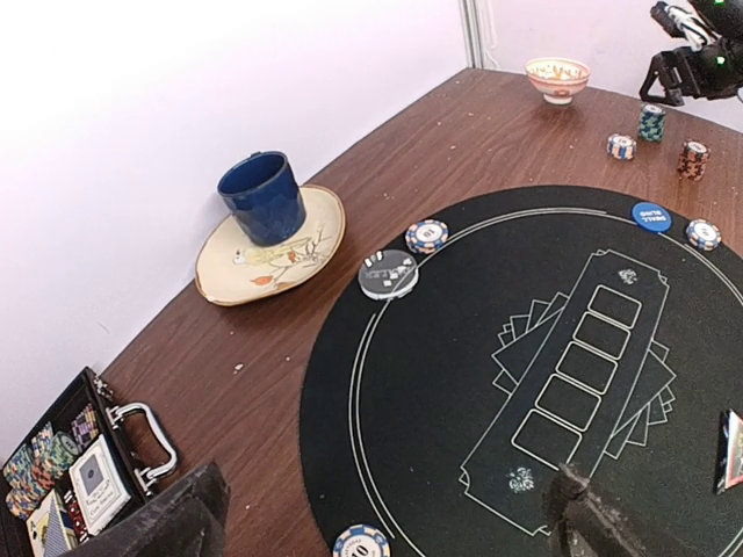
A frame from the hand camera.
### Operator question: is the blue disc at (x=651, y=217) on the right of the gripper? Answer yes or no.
Yes.

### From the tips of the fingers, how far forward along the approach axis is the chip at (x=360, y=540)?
Approximately 78 millimeters.

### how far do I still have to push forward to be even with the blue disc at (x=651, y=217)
Approximately 303 millimeters.

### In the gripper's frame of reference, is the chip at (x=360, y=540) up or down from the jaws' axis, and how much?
Down: 166 millimeters.

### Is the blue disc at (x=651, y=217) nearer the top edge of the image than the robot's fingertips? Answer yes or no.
Yes.

